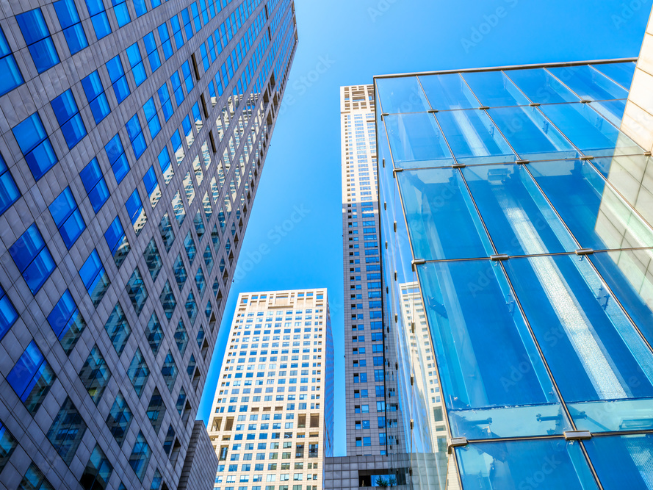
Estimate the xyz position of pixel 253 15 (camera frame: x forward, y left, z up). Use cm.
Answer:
(6301, 1061, 3355)

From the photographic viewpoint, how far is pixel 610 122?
13.4 metres

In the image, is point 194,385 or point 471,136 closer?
point 471,136

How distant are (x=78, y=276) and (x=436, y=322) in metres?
22.9

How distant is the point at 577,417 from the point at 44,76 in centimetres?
2634

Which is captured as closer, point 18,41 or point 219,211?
point 18,41

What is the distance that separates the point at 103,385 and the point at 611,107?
97.1ft

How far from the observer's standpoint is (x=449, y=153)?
42.8ft

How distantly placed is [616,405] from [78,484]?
27344 millimetres

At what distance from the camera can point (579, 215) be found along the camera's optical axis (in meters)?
10.4

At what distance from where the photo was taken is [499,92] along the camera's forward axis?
16.3 m

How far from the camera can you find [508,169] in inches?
478

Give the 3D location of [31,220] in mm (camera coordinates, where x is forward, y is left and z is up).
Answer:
(21221, 14365, 1189)

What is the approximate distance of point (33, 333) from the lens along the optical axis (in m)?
21.0

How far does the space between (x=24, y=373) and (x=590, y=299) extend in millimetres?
23353

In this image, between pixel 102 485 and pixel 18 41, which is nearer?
pixel 18 41

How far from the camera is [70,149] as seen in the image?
24077 mm

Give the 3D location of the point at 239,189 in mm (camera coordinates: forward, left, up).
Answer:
(56937, 11425, 7295)

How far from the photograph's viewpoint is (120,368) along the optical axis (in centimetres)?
2857

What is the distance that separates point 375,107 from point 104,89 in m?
18.2

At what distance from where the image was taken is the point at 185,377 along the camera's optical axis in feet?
129

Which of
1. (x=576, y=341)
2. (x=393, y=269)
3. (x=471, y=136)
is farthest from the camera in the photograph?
(x=393, y=269)

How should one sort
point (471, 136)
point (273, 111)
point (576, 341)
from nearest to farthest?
point (576, 341) → point (471, 136) → point (273, 111)
